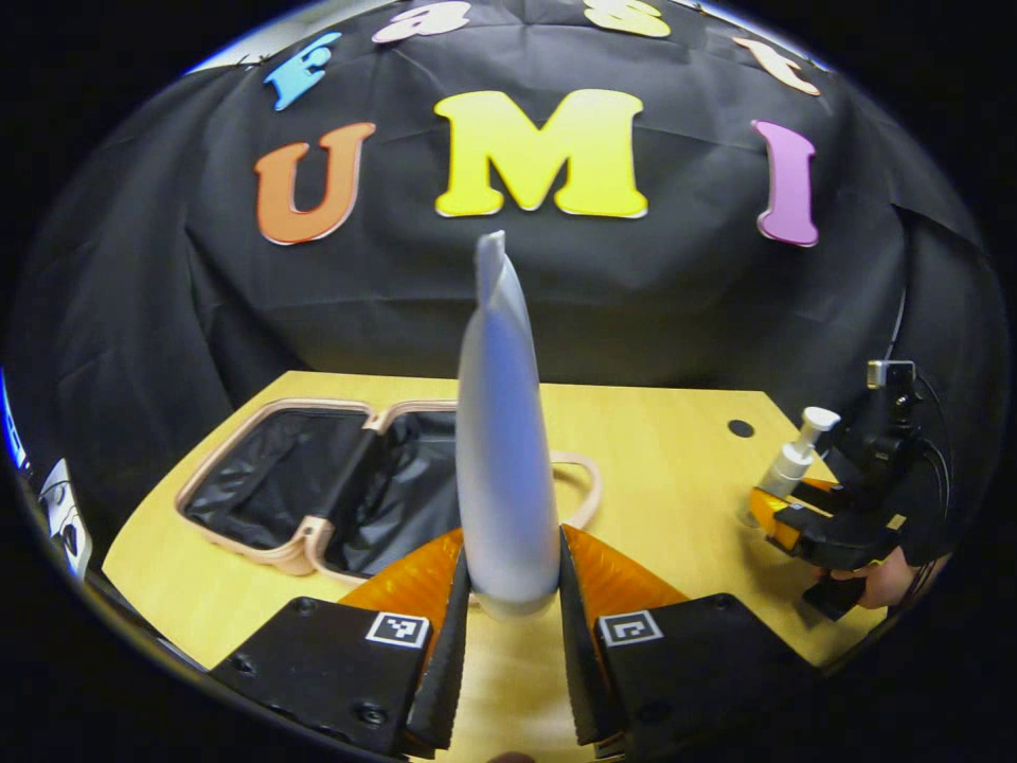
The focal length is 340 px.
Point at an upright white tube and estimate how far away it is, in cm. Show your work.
Pixel: (505, 444)
Opposite edges: (455, 428), (543, 417)
Apparent size = sqrt((543 - 455)^2 + (428 - 417)^2) = 89 px
Physical size: about 2.6 cm
Depth = focal length * physical size / apparent size = 340 * 2.6 / 89 = 9.9 cm
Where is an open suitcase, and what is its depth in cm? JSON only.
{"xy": [311, 492], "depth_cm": 31.5}
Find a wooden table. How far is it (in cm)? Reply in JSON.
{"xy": [672, 466], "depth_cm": 42.6}
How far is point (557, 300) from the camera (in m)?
0.532
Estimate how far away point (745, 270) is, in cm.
46.5
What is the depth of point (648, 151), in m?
0.379
